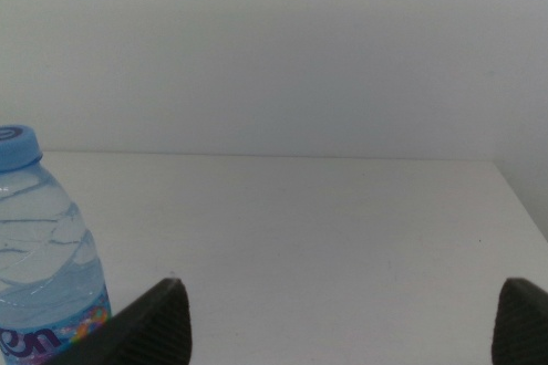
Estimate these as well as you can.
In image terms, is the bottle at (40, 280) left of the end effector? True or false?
true

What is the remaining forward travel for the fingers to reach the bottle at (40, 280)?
5.3 in

